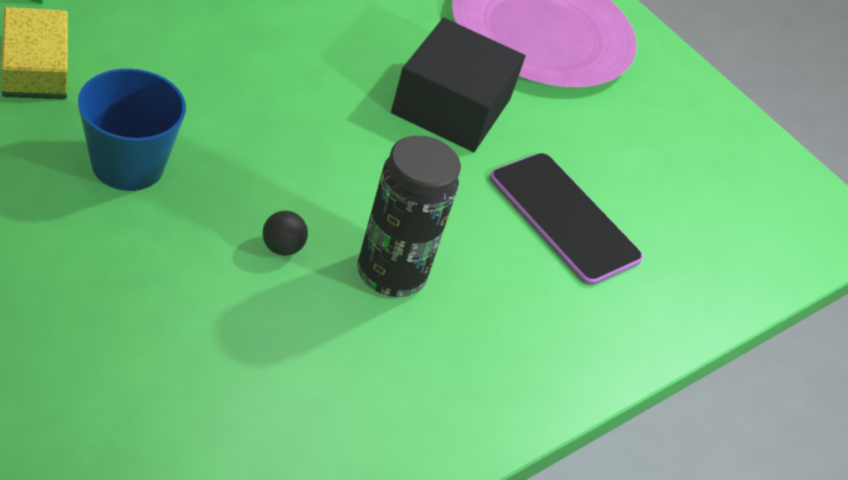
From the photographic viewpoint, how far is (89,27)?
129.3 centimetres

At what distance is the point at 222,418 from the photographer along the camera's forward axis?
3.336ft

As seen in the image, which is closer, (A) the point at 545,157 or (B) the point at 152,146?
(B) the point at 152,146

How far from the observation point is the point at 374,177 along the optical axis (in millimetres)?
1236

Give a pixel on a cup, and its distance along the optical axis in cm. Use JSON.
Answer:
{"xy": [131, 116], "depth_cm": 117.9}

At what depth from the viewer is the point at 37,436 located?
97.1 cm

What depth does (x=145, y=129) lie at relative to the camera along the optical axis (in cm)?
118.6

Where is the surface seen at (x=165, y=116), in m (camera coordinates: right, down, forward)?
(-0.233, -0.111, 1.167)

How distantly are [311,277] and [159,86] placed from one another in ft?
0.720

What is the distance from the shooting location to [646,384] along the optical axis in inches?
44.69

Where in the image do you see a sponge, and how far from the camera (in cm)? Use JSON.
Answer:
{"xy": [34, 53], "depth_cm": 119.6}

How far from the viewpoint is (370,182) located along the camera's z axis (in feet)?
4.037

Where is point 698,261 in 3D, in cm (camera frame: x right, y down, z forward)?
(26.6, 2.1, 125.5)

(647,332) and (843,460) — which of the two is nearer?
(647,332)

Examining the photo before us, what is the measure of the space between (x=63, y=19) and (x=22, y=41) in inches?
2.01

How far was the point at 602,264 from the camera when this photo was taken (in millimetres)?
1212

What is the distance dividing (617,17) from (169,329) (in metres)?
0.679

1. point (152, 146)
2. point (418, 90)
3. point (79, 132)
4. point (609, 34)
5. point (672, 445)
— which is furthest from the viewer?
point (672, 445)

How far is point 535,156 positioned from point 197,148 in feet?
1.093
